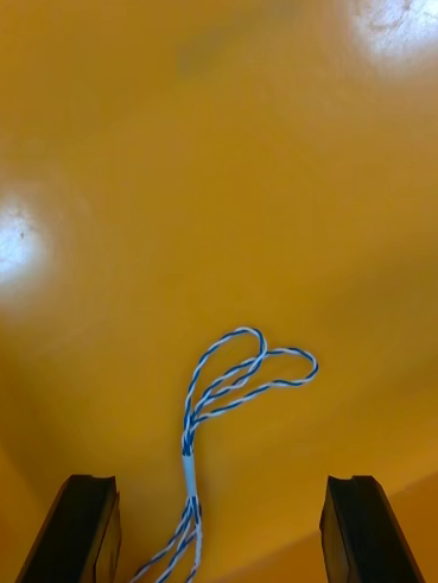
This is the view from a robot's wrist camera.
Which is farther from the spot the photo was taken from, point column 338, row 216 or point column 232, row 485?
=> point column 232, row 485
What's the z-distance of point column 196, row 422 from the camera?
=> 8.0 inches
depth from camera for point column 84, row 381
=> 8.0 inches
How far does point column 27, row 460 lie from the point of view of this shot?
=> 8.4 inches
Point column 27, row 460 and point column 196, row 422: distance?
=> 3.1 inches
